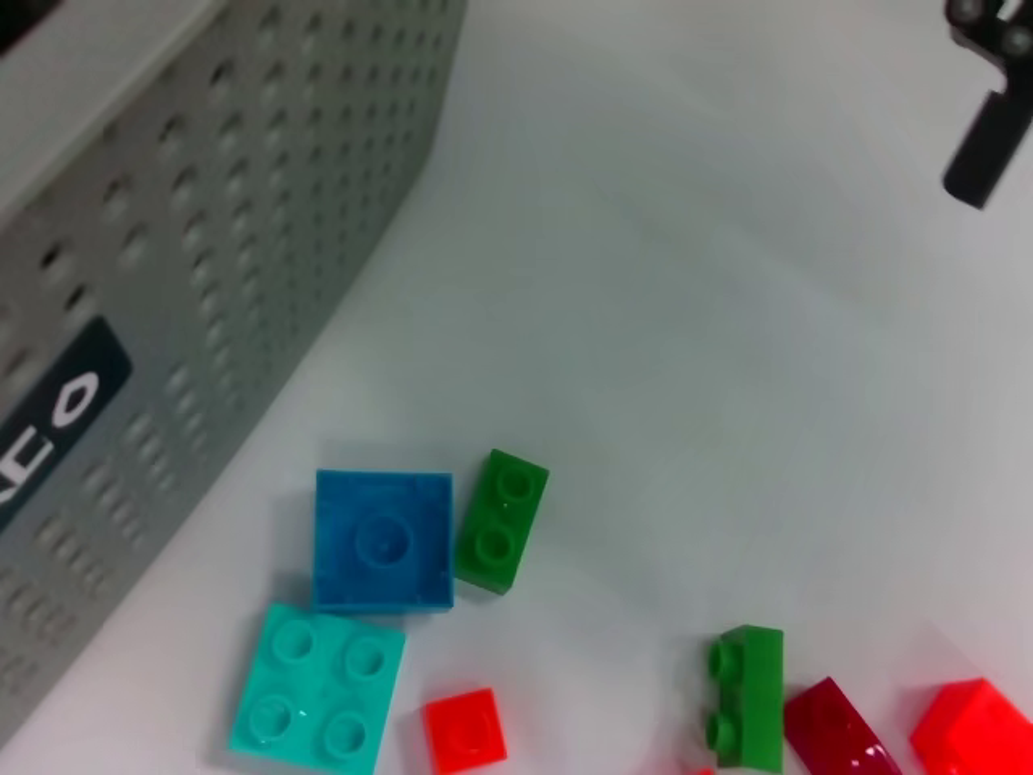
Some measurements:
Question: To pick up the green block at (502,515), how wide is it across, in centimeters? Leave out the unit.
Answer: 1.6

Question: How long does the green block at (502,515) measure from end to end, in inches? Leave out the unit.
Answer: 1.3

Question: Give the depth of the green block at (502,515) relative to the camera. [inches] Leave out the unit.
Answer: 9.2

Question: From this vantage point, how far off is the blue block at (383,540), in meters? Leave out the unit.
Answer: 0.224

